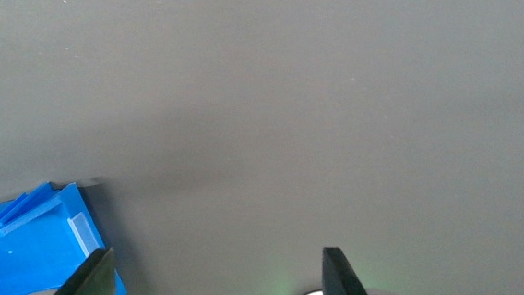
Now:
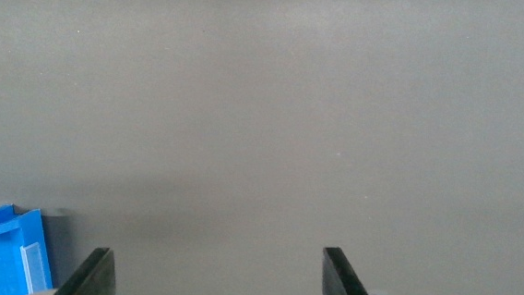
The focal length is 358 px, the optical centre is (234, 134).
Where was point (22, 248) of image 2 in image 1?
[69, 220]
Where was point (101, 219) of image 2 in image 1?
[134, 181]
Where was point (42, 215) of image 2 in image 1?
[79, 187]
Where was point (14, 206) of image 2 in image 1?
[51, 183]
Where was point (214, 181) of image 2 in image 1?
[233, 127]
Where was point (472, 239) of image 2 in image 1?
[496, 138]
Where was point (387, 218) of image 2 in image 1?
[408, 133]
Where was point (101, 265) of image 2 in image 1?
on the gripper
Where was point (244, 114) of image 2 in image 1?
[250, 55]
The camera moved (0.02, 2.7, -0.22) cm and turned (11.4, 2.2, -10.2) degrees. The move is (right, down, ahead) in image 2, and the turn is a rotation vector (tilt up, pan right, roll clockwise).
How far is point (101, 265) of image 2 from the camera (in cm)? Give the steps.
In image 1: it moves with the camera, so can't triangulate
Estimated depth ≈ 13.7 cm
